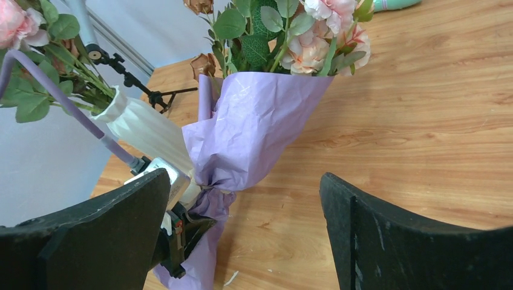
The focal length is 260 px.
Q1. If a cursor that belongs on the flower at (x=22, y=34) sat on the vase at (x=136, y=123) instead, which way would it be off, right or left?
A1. Right.

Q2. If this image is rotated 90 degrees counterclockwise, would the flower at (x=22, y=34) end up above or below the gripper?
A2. Below.

